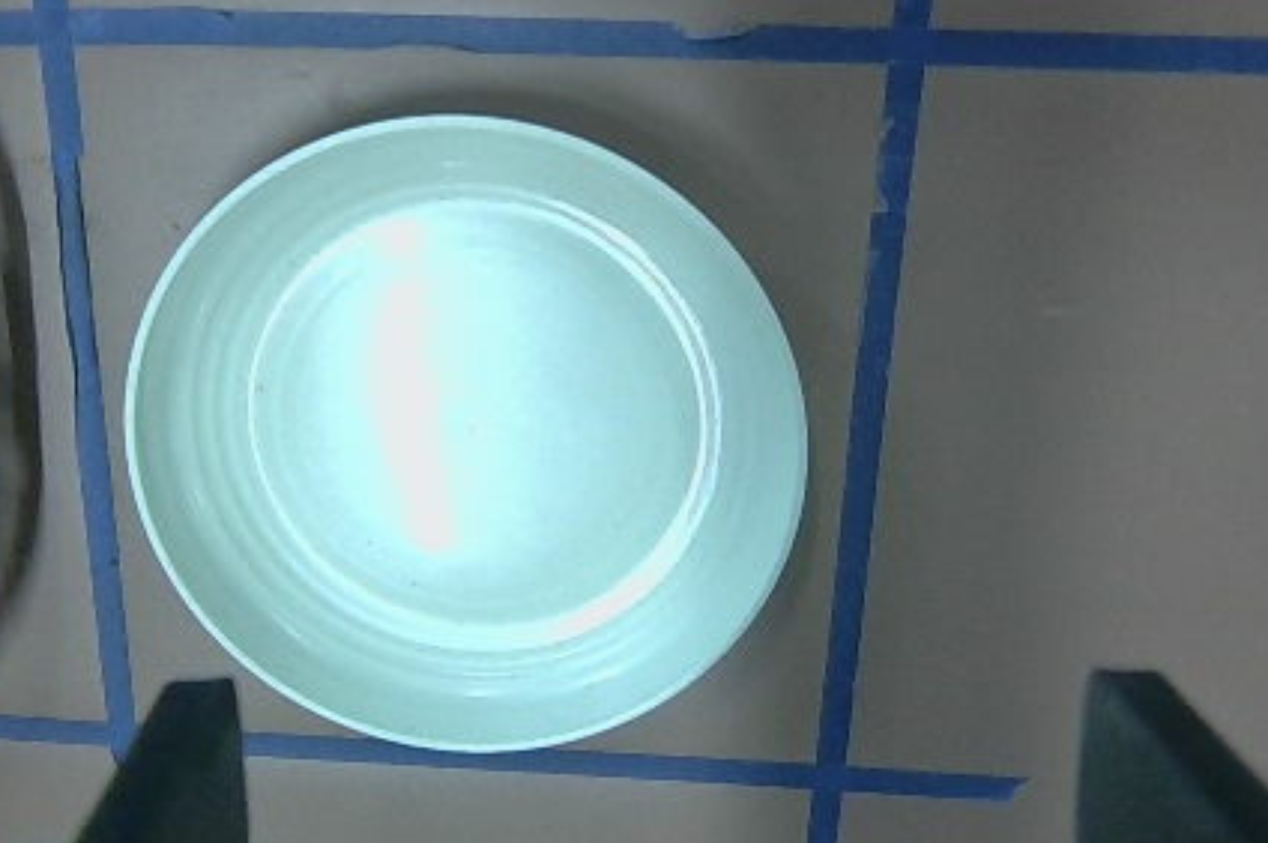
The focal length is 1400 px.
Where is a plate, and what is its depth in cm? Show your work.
Pixel: (465, 428)
Endpoints: (127, 433), (802, 433)
Span in the image = 802 − 127 = 675 px
Real span ≈ 19.5 cm
Depth = focal length × real span ÷ span in the image = 1400 × 19.5 ÷ 675 = 40.4 cm
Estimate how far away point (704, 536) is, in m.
0.42
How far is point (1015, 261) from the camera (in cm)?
39.6
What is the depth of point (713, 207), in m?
0.40
